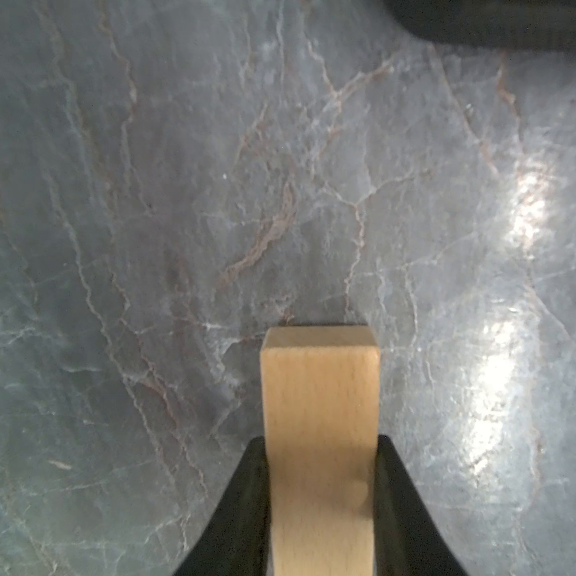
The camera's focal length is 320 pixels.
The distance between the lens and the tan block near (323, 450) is 8.1 centimeters.
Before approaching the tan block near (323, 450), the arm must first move 0.1 centimeters to the left and 1.6 centimeters up.
